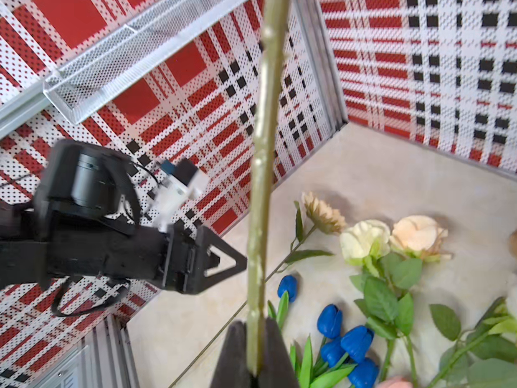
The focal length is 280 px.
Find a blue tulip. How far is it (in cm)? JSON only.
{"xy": [357, 341], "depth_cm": 37.1}
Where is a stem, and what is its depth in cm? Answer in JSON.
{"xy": [312, 229], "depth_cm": 56.9}
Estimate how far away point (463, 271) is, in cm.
41.8
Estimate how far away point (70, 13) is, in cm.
40.9
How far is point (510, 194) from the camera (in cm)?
46.1
